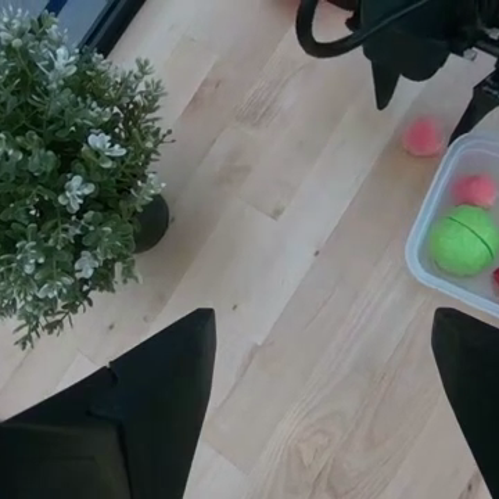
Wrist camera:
On the horizontal axis of the image, the pink fruit at pixel (474, 186) is positioned relative to the gripper on the right.
Direction to move the gripper sideways, away from the green ball: left.
